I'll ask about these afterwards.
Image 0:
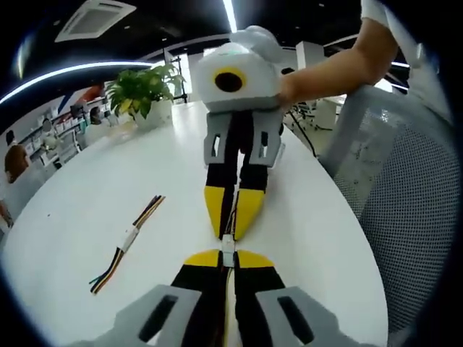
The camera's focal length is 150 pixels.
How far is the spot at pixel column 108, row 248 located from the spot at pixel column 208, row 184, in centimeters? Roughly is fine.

roughly 15 centimetres

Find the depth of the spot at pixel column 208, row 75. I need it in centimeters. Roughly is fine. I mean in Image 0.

roughly 11 centimetres

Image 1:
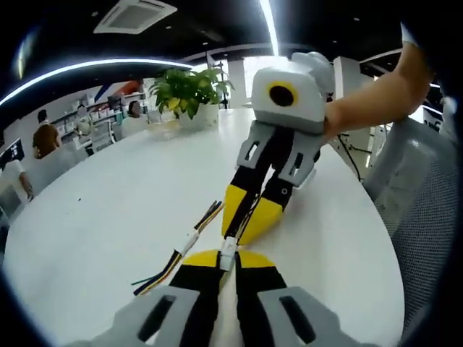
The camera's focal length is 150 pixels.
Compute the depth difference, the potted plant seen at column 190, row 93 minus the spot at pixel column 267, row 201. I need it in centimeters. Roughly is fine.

roughly 41 centimetres

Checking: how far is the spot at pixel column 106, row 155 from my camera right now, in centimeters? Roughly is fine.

roughly 56 centimetres

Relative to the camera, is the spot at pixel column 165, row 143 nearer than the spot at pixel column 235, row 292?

no

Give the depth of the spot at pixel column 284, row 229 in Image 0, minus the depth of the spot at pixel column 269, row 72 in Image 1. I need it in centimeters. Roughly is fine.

3 centimetres

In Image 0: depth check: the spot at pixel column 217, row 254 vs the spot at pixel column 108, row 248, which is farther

the spot at pixel column 108, row 248

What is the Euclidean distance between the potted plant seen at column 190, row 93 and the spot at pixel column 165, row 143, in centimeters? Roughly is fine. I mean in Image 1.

roughly 23 centimetres

